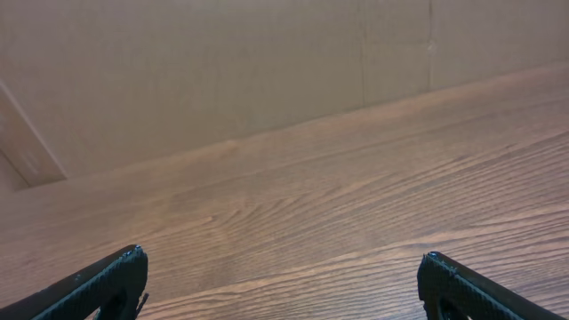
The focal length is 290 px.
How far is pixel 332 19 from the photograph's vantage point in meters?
0.54

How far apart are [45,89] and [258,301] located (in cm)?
56.1

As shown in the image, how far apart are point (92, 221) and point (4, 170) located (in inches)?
12.83

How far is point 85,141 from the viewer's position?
0.59m

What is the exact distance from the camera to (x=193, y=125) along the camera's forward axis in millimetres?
599

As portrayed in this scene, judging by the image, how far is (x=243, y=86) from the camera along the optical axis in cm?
57.4

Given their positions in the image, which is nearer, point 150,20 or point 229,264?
point 229,264

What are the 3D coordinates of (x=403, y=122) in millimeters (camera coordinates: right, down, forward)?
(215, -71, 528)

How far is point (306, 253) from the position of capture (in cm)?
31.3

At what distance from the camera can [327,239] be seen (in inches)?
12.75

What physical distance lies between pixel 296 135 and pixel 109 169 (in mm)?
411

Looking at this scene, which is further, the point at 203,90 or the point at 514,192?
the point at 203,90

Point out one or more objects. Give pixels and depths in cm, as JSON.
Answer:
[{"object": "plain brown panel", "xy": [221, 71], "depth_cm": 55.6}]

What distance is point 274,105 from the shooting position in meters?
0.60

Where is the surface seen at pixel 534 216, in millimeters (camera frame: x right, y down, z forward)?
(255, 57, 293)

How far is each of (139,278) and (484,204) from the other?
1.159 feet

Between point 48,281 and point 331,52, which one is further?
point 331,52

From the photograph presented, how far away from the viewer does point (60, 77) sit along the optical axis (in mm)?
525
